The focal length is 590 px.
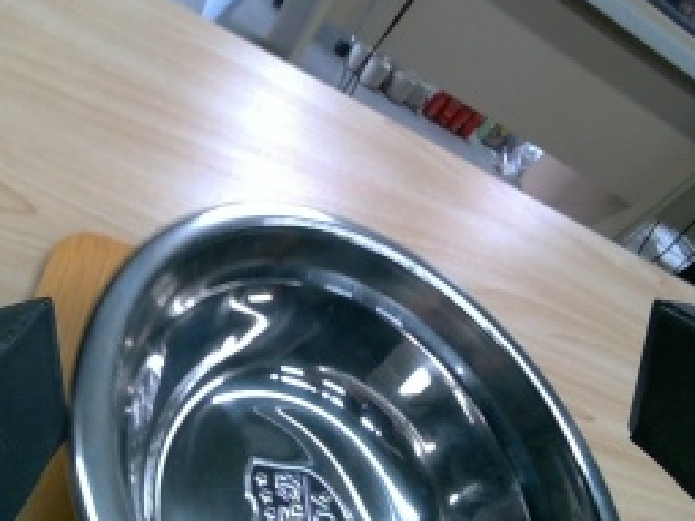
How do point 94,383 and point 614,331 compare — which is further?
point 614,331

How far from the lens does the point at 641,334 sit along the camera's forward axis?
0.379 m

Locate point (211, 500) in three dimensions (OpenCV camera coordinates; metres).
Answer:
(-0.033, 0.058, 0.139)

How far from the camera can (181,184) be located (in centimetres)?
22.6

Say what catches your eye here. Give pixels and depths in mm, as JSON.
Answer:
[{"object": "bowl", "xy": [331, 437], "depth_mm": 166}, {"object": "mat", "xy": [72, 265], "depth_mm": 168}]

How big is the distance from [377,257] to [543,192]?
2.242m

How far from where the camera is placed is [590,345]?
0.329 metres

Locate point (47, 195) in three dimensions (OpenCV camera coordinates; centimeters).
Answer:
(-9.7, -2.1, 18.5)

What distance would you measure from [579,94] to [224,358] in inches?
66.31

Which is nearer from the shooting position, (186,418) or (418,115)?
(186,418)

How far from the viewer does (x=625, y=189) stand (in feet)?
6.128

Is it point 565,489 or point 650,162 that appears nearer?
point 565,489

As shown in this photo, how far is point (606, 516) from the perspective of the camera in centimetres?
14.4

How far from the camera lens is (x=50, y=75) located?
0.739 feet

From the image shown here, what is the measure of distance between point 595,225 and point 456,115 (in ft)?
2.237

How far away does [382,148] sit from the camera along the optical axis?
1.142ft

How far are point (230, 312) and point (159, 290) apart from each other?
34 mm

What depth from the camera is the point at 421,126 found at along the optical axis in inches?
91.40
